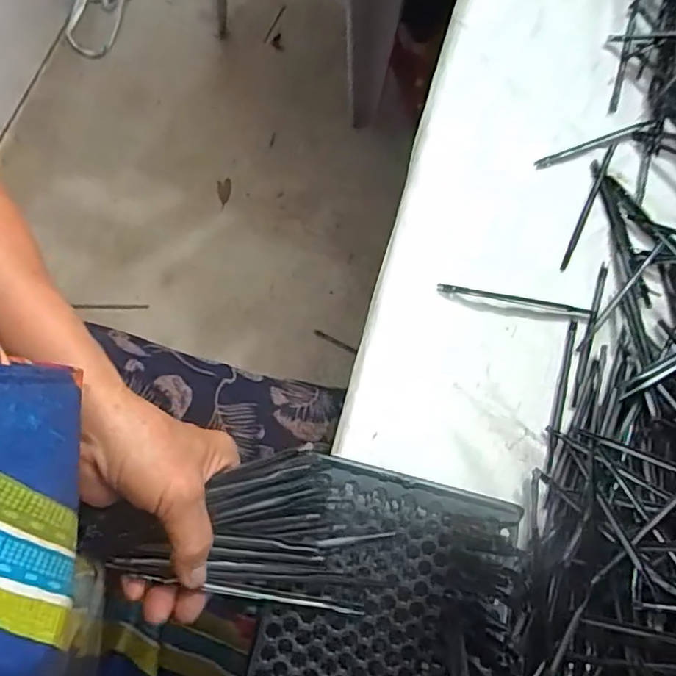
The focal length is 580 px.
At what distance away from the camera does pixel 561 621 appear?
40.8cm

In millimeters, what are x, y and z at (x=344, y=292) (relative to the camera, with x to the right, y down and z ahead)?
(13, -85, 1072)

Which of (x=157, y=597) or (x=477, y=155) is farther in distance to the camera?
(x=477, y=155)

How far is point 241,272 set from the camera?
1099 millimetres

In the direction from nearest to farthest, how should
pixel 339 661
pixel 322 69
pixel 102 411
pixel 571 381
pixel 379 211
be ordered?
pixel 102 411, pixel 339 661, pixel 571 381, pixel 379 211, pixel 322 69

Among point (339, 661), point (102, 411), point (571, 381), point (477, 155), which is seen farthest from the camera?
point (477, 155)

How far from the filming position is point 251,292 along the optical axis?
3.564 feet

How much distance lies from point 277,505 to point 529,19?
52.9 cm

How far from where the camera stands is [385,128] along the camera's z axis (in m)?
1.155

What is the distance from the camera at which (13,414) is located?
227 mm

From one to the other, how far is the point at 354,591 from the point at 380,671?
4.6 centimetres

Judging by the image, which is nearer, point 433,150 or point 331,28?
point 433,150

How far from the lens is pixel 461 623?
342 millimetres

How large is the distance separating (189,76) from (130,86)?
0.124 m

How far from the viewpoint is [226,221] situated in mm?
1127

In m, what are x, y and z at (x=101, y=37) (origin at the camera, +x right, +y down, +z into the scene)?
(-0.505, -0.641, 1.239)

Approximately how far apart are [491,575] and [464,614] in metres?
0.028

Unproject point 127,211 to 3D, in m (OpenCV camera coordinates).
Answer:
(-0.405, -0.243, 1.117)

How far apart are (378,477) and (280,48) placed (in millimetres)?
1139

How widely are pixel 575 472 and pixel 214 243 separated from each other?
83.9 cm

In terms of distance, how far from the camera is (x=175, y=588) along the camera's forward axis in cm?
32.1

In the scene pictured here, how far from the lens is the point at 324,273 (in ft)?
3.583
